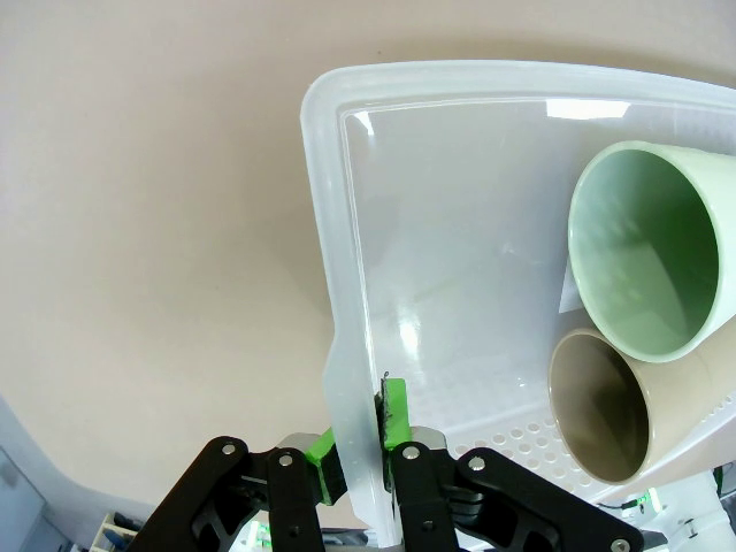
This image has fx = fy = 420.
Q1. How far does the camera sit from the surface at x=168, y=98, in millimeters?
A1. 193 mm.

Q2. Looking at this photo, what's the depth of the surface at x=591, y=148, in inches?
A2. 7.1 in.

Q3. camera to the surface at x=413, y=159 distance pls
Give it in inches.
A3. 6.9 in.

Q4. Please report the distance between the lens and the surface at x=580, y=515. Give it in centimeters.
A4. 7.5 cm.

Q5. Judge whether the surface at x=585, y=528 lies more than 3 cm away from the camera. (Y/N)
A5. Y.

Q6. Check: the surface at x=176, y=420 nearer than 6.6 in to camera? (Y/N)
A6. N.

